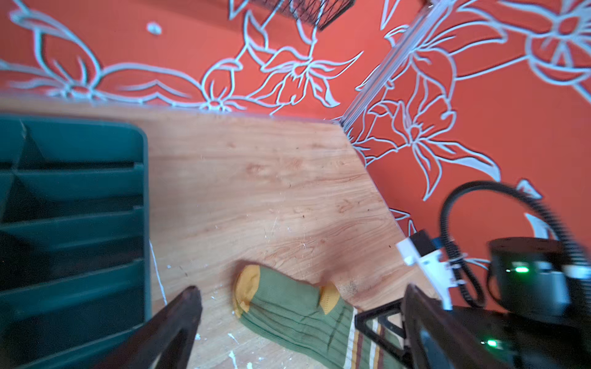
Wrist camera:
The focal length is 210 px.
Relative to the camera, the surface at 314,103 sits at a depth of 0.645 m.
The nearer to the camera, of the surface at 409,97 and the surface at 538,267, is the surface at 538,267.
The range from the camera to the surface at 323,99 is 0.649 m.
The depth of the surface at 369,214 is 0.548 m.
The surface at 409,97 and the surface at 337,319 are 0.560 m apart.
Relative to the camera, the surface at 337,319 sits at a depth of 0.363 m.
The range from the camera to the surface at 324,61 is 0.536 m.
